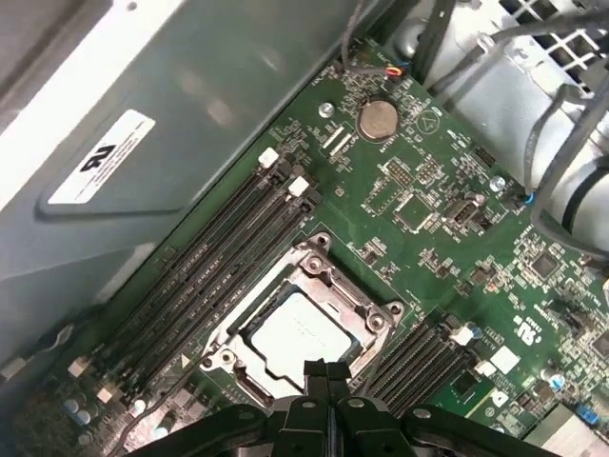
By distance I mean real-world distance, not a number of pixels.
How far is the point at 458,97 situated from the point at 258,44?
147 millimetres

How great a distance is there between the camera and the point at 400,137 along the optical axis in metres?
0.206

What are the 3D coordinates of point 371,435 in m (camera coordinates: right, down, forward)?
(0.017, 0.050, 0.093)

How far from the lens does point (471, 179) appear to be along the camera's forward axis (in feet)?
0.683

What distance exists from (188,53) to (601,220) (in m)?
0.249

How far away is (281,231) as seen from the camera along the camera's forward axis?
0.206m

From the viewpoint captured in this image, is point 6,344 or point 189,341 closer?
point 6,344

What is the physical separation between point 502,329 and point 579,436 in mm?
71

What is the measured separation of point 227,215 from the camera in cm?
20.6

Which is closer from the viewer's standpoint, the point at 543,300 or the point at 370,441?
the point at 370,441

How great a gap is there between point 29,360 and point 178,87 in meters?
0.161

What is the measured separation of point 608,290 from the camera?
19.6 centimetres

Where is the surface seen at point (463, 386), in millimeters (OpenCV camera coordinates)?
(85, 81, 199)

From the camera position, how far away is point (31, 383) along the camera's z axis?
0.206m

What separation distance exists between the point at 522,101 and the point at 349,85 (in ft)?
0.343

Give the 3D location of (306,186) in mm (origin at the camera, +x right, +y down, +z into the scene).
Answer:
(1, -24, 191)

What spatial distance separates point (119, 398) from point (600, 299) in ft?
0.904

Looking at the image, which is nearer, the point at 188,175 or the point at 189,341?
the point at 188,175

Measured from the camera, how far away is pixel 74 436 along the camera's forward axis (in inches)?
8.62

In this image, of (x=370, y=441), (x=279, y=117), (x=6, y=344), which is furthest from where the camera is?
(x=279, y=117)

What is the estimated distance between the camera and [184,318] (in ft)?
0.695

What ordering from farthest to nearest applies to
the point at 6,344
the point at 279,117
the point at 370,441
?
the point at 279,117 → the point at 6,344 → the point at 370,441

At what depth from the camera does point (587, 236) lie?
0.224m
